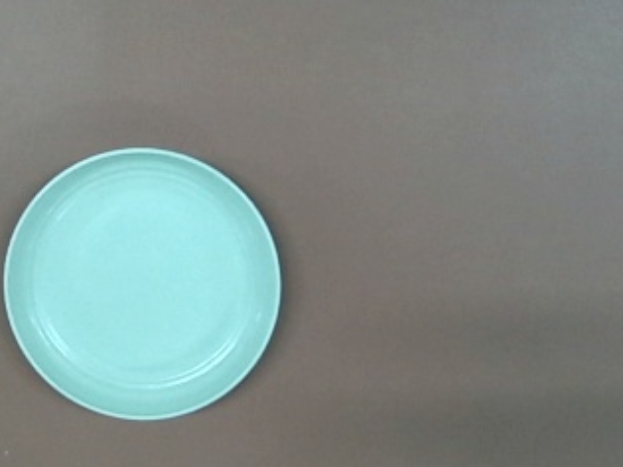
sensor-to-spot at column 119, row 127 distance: 0.54 metres
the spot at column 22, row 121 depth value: 0.53 metres
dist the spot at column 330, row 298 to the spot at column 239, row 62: 0.19 metres
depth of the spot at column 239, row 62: 0.55 metres
